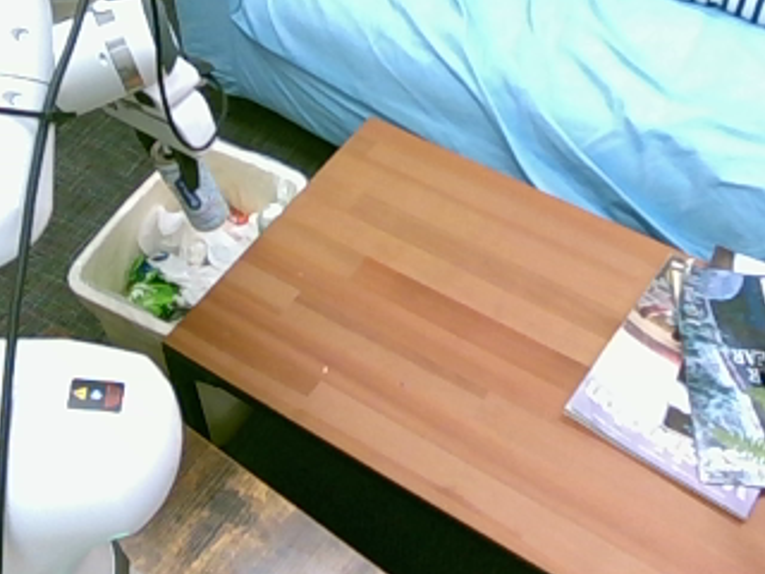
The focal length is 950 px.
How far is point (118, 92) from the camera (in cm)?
98.7
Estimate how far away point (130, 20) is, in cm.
96.8
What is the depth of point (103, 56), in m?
0.96
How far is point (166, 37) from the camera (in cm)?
98.0
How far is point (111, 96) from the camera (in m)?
0.99
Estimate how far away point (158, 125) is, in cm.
114.1
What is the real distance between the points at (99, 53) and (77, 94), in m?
0.05
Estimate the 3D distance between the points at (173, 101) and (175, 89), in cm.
1.4
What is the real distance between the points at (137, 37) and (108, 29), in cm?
2.9
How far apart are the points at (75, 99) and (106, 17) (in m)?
0.09
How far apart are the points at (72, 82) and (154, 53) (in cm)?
8.6
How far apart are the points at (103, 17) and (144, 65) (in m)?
0.06
